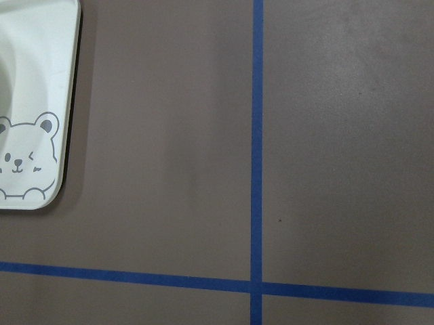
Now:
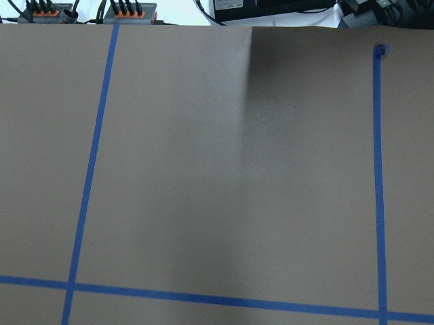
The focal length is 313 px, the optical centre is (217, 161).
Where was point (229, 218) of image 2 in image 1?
out of view
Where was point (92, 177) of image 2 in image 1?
[261, 122]
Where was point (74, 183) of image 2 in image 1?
[235, 135]
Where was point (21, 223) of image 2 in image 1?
[167, 200]
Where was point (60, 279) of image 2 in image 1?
[239, 277]
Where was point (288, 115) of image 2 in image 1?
out of view
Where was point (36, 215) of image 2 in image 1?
[187, 186]
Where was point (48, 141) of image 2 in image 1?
[186, 82]
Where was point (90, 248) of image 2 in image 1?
[277, 228]
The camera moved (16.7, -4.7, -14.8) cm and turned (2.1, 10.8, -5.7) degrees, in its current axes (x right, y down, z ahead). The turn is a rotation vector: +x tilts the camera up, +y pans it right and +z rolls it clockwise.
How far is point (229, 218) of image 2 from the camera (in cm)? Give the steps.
Same point in image 1: out of view, so can't triangulate
Depth ≈ 42.2 cm
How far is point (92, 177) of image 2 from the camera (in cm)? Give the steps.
Same point in image 1: (261, 122)
Lens distortion: small
With the camera's turn undone = (261, 122) rotated by (-2.1, -10.8, 5.7) degrees = (205, 136)
Disparity in x = 205 - 92 = 113 px
Pixels from centre = 205 - 217 = -12 px
Depth = (focal length · move right - pixels from centre · move ahead) / disparity = (313 · 16.7 - (-12) · (-14.8)) / 113 = (5227.1 - 177.6) / 113 = 5049.5 / 113 = 44.7 cm
